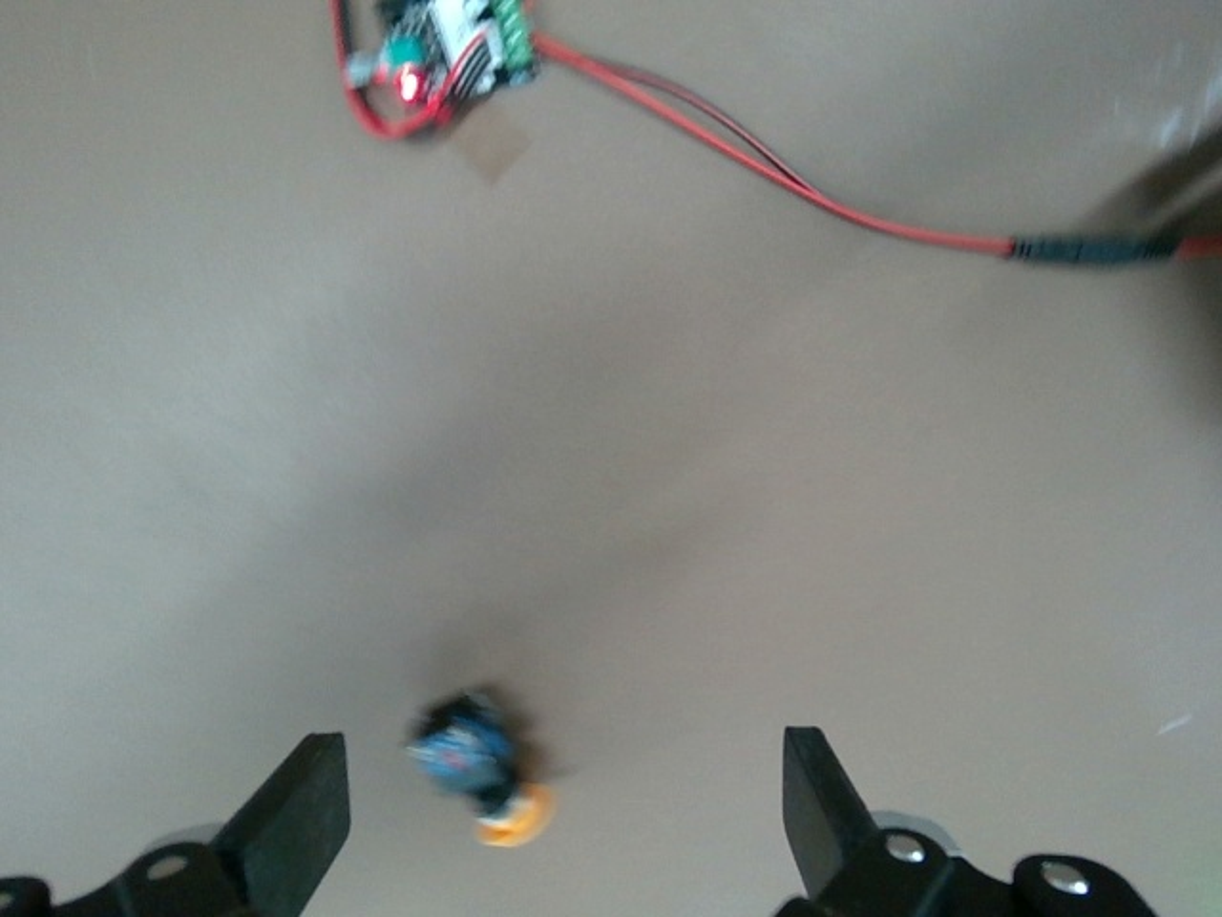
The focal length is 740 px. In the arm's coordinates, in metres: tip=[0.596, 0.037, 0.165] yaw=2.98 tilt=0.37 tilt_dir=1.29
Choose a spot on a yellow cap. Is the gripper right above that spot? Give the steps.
Yellow cap: pixel (518, 820)
Spot straight below the gripper: (609, 433)
Offset right in the image ≈ -0.051 m
Offset up in the image ≈ -0.207 m
Image right, in the arm's axes = (cos(yaw), sin(yaw)) = (cos(2.98), sin(2.98)) = (-0.987, 0.161)
Image up, in the arm's axes = (-sin(yaw), cos(yaw)) = (-0.161, -0.987)
Move = offset right · image right + offset up · image up = -0.051 · (-0.987, 0.161) + (-0.207) · (-0.161, -0.987) = (0.084, 0.196) m
Goal = tip + move = (0.596, 0.037) + (0.084, 0.196) = (0.680, 0.233) m
Length of the move = √(0.084² + 0.196²) = 0.213 m
Lined up (within 0.02 m)? 0.213 ≥ 0.02, so no
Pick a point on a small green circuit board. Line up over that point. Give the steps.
Small green circuit board: pixel (436, 44)
Spot straight below the gripper: (609, 433)
Offset right in the image ≈ -0.055 m
Offset up in the image ≈ 0.148 m
Image right, in the arm's axes = (cos(yaw), sin(yaw)) = (cos(2.98), sin(2.98)) = (-0.987, 0.161)
Image up, in the arm's axes = (-sin(yaw), cos(yaw)) = (-0.161, -0.987)
Move = offset right · image right + offset up · image up = -0.055 · (-0.987, 0.161) + 0.148 · (-0.161, -0.987) = (0.030, -0.155) m
Goal = tip + move = (0.596, 0.037) + (0.030, -0.155) = (0.626, -0.118) m
Length of the move = √(0.030² + (-0.155)²) = 0.158 m
Lined up already (within 0.02 m)? 0.158 ≥ 0.02, so no
